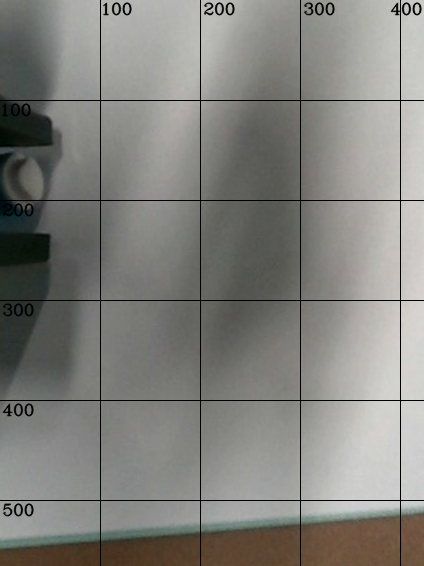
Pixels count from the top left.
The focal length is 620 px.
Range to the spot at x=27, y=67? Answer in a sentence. Seen from the camera, the spot at x=27, y=67 lies at a depth of 16.7 centimeters.
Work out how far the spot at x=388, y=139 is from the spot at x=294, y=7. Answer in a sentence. The spot at x=388, y=139 and the spot at x=294, y=7 sit about 4.2 centimeters from each other.
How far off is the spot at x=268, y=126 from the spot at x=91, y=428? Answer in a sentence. Taking depth into account, the spot at x=91, y=428 and the spot at x=268, y=126 are 9.1 centimeters apart.
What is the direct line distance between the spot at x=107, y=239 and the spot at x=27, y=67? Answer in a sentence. The direct distance between the spot at x=107, y=239 and the spot at x=27, y=67 works out to 5.3 centimeters.
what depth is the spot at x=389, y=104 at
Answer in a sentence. From the viewpoint of this photo, the spot at x=389, y=104 is 14.6 centimeters away.
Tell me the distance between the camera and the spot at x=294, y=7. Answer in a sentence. The distance between the lens and the spot at x=294, y=7 is 15.1 centimeters.
